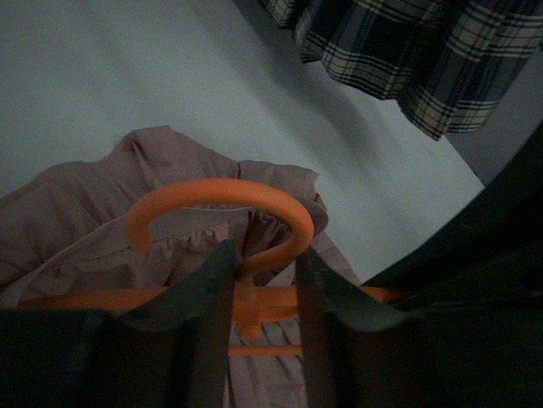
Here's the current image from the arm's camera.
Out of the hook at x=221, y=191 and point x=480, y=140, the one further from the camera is point x=480, y=140.
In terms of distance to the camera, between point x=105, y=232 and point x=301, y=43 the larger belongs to point x=301, y=43.
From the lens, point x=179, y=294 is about 8.8 cm away.
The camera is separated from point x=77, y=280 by 20.8 cm.
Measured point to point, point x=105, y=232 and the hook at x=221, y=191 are 14.0 cm apart.
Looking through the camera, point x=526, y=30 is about 30.4 cm away.
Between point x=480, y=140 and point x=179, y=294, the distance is 69.3 cm.
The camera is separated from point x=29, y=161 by 30.2 cm.
